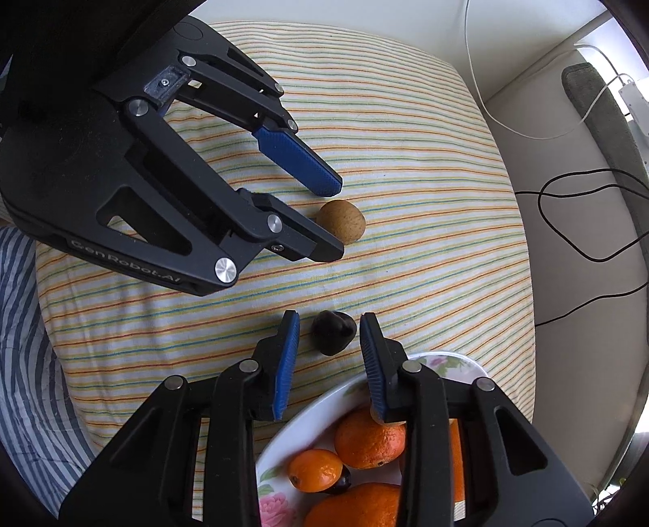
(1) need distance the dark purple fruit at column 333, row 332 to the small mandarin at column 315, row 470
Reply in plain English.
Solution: 7.2 cm
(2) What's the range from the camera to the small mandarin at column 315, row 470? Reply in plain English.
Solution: The depth is 8.4 cm.
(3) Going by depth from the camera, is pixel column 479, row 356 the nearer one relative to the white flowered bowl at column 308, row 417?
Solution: Nope.
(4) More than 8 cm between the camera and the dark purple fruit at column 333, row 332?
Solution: Yep.
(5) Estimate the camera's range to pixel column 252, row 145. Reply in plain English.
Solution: It's about 13.9 cm away.
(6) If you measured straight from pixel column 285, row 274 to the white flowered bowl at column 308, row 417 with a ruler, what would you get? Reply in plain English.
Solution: My estimate is 7.4 cm.
